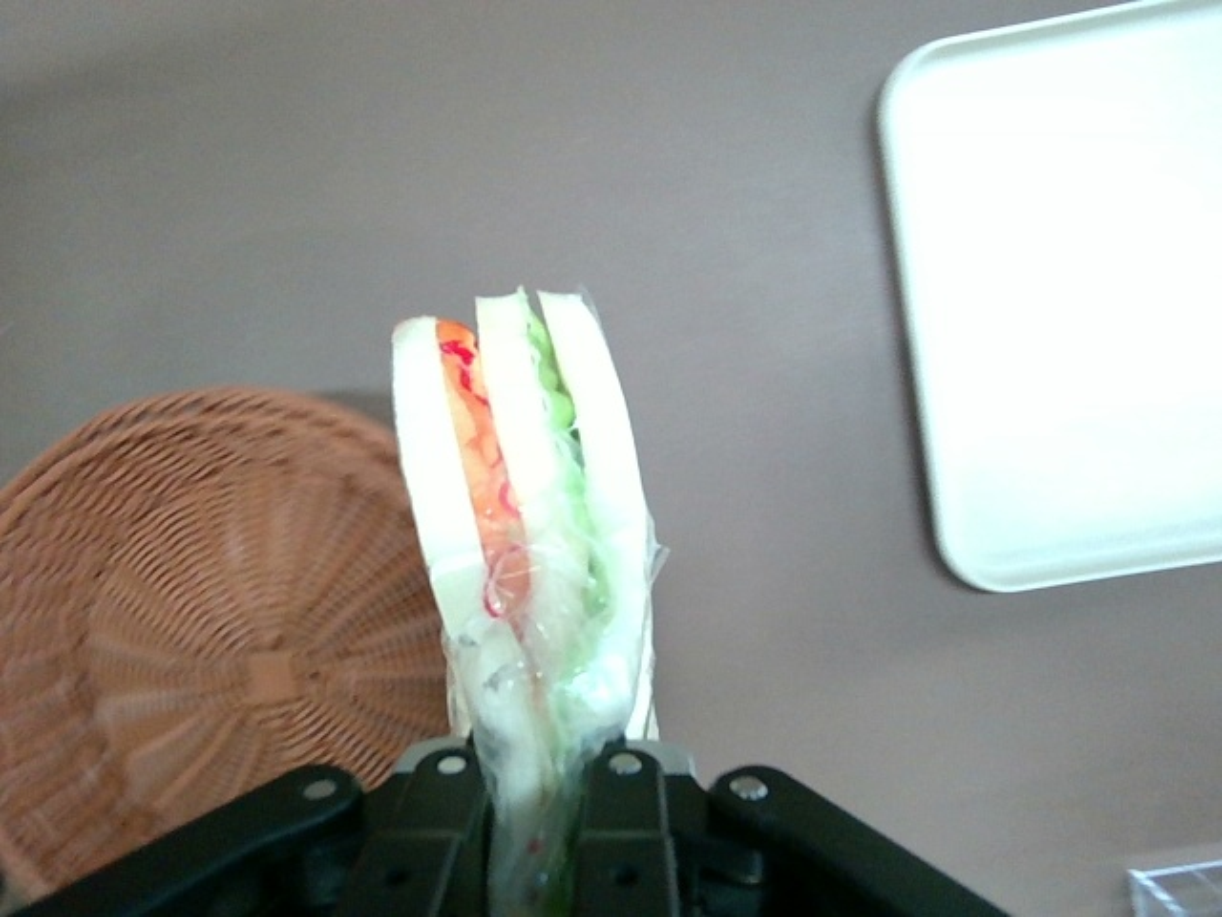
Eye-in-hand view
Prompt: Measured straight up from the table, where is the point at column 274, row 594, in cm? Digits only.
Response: 1.5

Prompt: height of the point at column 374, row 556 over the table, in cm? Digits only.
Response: 1.6

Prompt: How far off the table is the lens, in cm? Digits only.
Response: 37.6

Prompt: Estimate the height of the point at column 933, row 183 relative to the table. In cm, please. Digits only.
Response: 0.0

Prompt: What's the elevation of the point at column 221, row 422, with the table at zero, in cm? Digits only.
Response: 5.7

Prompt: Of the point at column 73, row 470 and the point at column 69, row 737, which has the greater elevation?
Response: point at column 73, row 470

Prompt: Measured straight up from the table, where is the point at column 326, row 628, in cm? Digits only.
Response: 1.5

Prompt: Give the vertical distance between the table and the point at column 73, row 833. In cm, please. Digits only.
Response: 3.3

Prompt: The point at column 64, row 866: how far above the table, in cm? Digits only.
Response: 4.3

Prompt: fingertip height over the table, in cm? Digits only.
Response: 21.8

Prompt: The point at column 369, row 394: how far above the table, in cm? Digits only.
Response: 0.0

